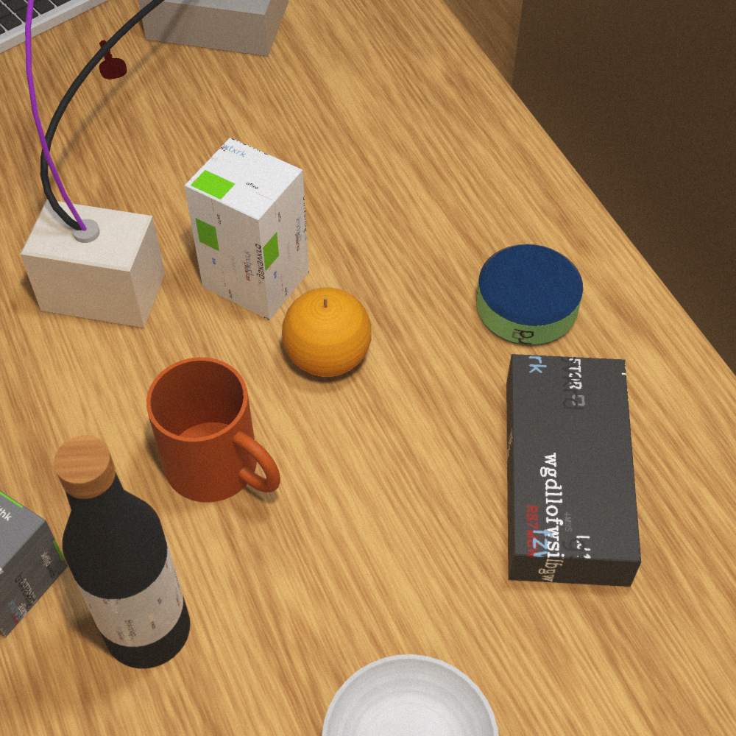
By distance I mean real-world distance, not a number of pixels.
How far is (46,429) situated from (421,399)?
29.3 cm

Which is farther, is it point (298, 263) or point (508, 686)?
point (298, 263)

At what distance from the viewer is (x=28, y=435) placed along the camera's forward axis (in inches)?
35.97

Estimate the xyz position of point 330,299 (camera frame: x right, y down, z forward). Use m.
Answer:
(-0.029, -0.052, 0.908)

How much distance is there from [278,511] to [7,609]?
0.662ft

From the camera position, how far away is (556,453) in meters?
0.856

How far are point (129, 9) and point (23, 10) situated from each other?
0.341ft

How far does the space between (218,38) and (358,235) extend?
10.97 inches

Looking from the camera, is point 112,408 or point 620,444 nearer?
point 620,444

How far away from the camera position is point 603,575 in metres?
0.829

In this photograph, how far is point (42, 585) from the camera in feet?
2.720

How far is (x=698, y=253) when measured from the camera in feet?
5.146

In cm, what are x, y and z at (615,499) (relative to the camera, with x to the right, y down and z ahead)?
(17.5, 9.3, 83.5)

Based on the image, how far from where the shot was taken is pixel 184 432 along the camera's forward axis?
91.0 cm

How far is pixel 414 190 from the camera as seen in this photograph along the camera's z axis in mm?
1062

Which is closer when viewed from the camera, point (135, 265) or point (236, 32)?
point (135, 265)

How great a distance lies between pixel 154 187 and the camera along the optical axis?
1064mm

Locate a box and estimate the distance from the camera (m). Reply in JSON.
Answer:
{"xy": [570, 472], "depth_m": 0.848}
